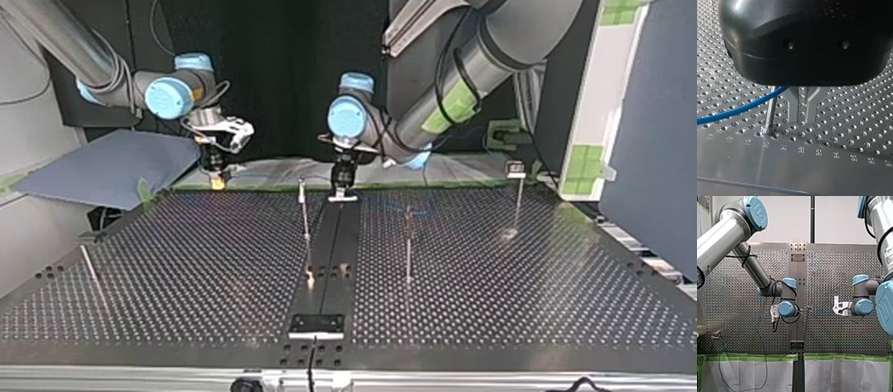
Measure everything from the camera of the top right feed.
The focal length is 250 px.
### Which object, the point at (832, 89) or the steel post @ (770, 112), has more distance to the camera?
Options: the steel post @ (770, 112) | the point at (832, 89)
the point at (832, 89)

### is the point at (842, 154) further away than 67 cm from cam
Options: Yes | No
No

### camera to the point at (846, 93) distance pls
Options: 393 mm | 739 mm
393 mm

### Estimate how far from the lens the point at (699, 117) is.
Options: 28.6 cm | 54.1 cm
28.6 cm

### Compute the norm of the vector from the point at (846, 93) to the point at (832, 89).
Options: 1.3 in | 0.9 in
0.9 in

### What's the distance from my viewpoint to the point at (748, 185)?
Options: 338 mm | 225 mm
225 mm

